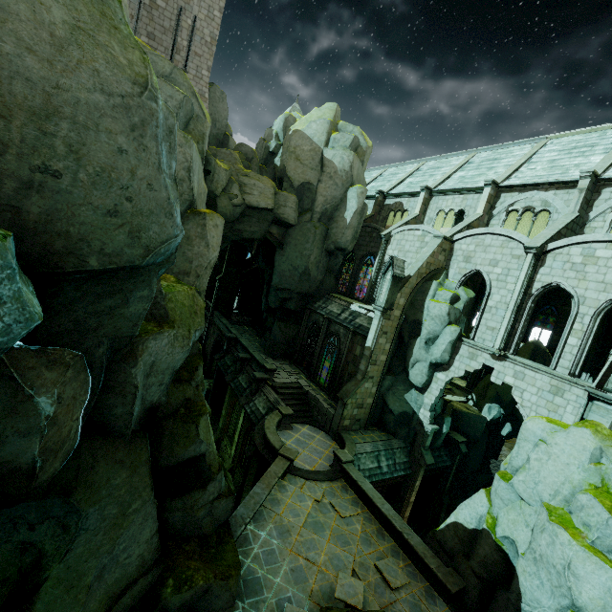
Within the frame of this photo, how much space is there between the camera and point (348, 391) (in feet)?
68.3

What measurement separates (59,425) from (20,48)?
19.5 feet

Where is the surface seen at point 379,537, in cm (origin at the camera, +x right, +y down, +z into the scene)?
(335, 1063, 1403)

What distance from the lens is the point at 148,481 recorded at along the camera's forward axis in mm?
8914

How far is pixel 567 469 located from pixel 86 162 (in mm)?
15699

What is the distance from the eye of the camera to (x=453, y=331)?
19875 millimetres

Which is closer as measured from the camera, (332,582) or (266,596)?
(266,596)

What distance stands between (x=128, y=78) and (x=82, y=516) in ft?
31.2

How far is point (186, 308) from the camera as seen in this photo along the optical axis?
1041 cm

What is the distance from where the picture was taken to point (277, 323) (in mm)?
29688

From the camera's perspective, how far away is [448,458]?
2427cm

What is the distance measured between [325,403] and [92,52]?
2194cm

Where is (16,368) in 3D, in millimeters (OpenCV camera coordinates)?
(-4933, 1068, 5219)

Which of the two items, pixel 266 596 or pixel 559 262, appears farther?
pixel 559 262

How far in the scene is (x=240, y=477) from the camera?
934 inches

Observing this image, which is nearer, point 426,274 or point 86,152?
point 86,152

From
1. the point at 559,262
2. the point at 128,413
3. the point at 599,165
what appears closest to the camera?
the point at 128,413

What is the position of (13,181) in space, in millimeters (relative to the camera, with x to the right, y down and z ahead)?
(-3916, -1673, 4102)

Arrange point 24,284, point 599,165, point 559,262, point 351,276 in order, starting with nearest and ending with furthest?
point 24,284 → point 559,262 → point 599,165 → point 351,276

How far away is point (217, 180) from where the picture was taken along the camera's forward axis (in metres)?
19.3

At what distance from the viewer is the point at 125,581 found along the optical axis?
8.42 meters

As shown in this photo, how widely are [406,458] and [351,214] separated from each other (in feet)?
63.5

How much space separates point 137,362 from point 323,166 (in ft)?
76.1
